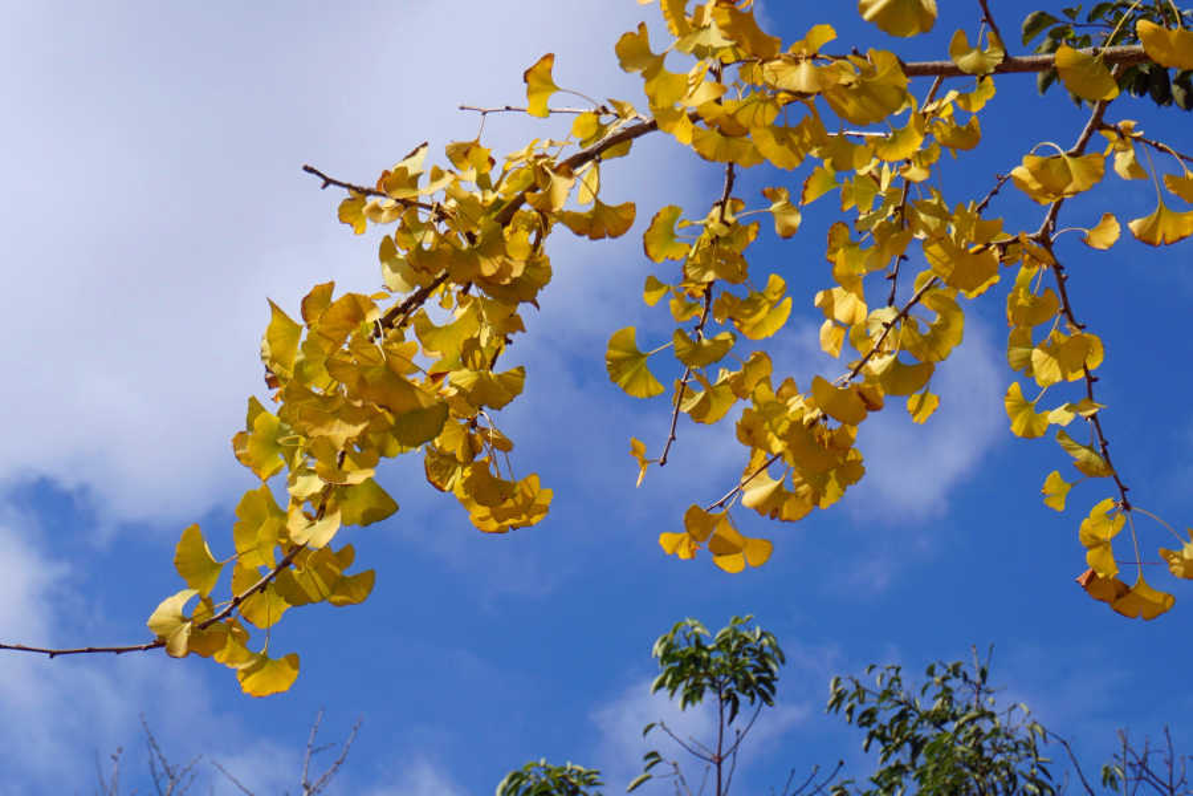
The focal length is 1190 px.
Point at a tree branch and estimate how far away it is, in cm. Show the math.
Pixel: (1027, 63)
Endpoints: (903, 70), (1147, 55)
Span in pixels = sqrt((1147 - 903)^2 + (70 - 55)^2) = 244 px
Real span ≈ 18.1 cm
Depth = focal length * real span / span in pixels = 1190 * 18.1 / 244 = 88.3 cm
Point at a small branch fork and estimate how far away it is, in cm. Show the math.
Pixel: (1065, 299)
Endpoints: (1096, 104), (1124, 510)
Span in pixels = sqrt((1124 - 1096)^2 + (510 - 104)^2) = 407 px
Real span ≈ 35.7 cm
Depth = focal length * real span / span in pixels = 1190 * 35.7 / 407 = 104.4 cm
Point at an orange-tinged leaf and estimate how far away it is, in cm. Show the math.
Pixel: (1102, 536)
Endpoints: (1099, 573), (1107, 498)
Span in pixels = sqrt((1107 - 1099)^2 + (573 - 498)^2) = 75 px
Real span ≈ 6.5 cm
Depth = focal length * real span / span in pixels = 1190 * 6.5 / 75 = 103.1 cm
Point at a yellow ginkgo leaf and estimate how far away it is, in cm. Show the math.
Pixel: (1058, 175)
Endpoints: (1012, 181), (1104, 169)
Span in pixels = sqrt((1104 - 1012)^2 + (181 - 169)^2) = 93 px
Real span ≈ 6.7 cm
Depth = focal length * real span / span in pixels = 1190 * 6.7 / 93 = 85.7 cm
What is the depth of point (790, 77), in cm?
74.4
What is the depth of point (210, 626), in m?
0.777
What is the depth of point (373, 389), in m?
0.722
